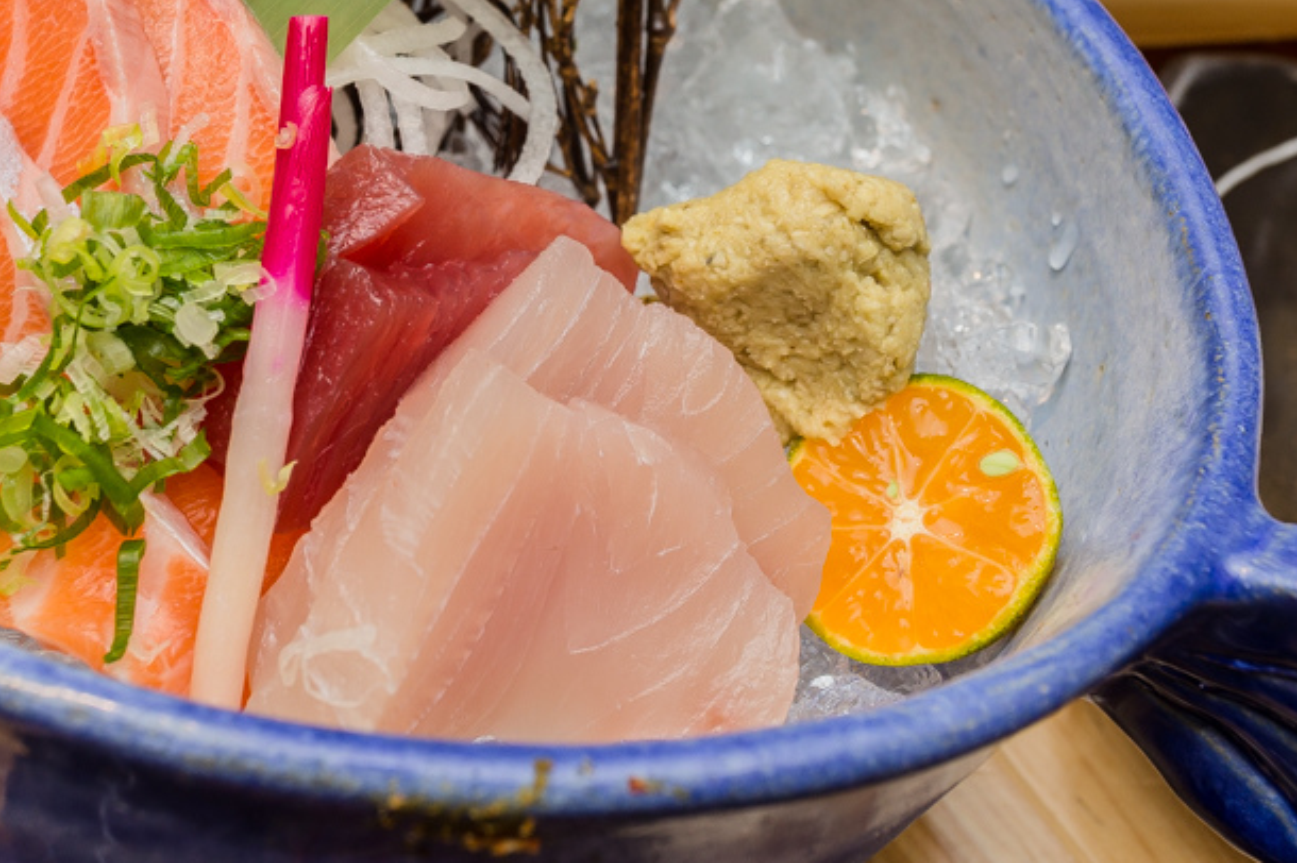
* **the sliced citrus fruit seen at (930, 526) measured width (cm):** 2.8
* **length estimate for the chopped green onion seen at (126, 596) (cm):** 1.1
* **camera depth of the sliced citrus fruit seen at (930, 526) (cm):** 22.9
